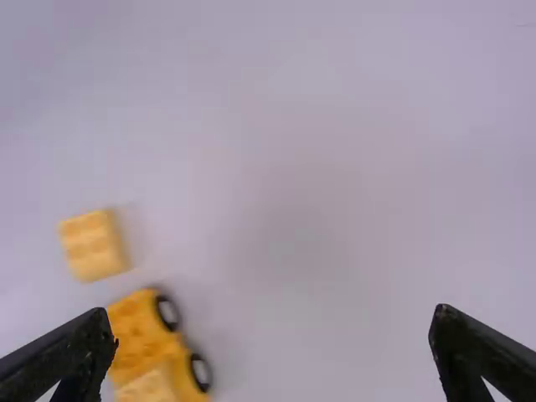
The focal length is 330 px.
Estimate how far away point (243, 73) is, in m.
0.24
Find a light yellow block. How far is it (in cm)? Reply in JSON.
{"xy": [90, 236], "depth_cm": 21.7}
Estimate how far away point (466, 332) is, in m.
0.08
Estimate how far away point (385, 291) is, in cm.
23.9
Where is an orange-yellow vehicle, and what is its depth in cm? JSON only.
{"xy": [155, 368], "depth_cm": 20.2}
